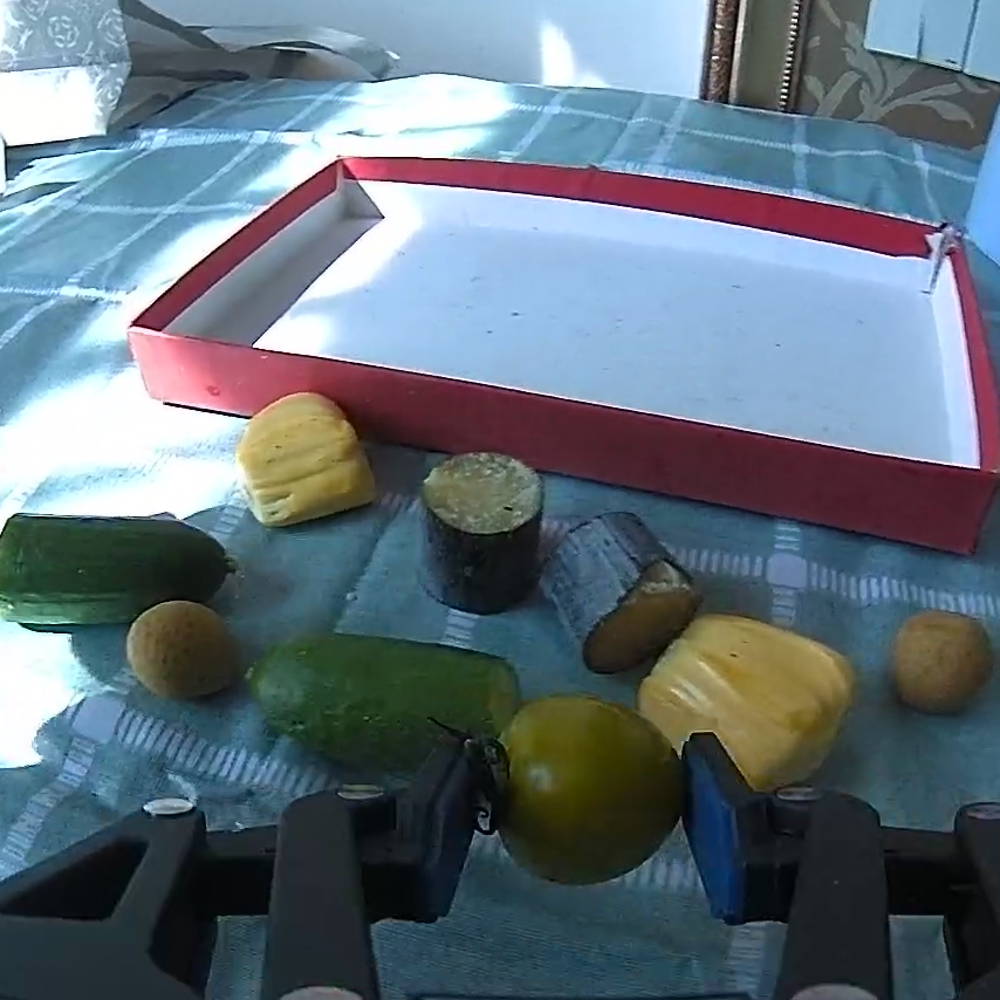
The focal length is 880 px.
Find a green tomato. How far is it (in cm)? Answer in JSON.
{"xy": [590, 787], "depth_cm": 12.4}
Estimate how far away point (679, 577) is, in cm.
22.4
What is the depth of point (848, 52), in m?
0.623
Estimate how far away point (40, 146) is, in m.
0.553
